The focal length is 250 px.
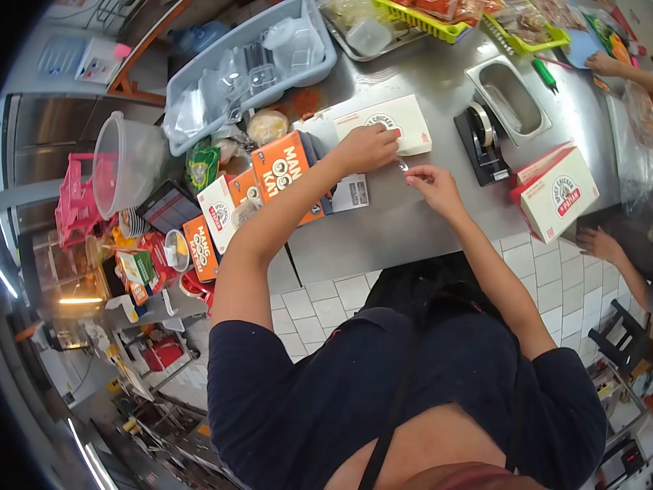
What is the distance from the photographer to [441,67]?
18.41 inches

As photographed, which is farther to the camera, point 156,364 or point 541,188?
point 156,364

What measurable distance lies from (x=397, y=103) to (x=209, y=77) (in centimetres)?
55.3

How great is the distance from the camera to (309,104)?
1.744 feet

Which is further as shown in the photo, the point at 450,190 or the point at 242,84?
the point at 242,84

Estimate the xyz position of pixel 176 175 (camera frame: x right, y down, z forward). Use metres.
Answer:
(-0.491, -0.215, 0.683)

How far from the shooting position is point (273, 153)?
1.501 ft

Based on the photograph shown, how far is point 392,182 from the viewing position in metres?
0.567

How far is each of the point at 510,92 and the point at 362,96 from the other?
342 millimetres

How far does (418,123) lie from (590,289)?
1.786 meters

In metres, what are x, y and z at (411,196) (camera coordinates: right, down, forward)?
(0.201, -0.116, 0.568)

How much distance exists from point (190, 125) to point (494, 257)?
30.55 inches

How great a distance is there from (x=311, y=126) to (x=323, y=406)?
0.554 metres

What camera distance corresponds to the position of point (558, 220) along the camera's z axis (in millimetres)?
302

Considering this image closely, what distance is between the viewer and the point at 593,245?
369 mm

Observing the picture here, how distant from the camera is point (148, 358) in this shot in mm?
2144

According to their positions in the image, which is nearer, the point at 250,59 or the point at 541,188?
the point at 541,188

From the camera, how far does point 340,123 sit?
0.465 m

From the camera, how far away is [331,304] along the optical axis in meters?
1.503

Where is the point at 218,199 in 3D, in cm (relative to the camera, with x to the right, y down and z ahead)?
(-27.8, -11.3, 59.0)

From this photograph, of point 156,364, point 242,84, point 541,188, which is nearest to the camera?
point 541,188

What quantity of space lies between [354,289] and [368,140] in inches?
42.04

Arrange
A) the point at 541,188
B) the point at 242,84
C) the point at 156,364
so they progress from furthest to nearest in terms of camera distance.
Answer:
the point at 156,364
the point at 242,84
the point at 541,188
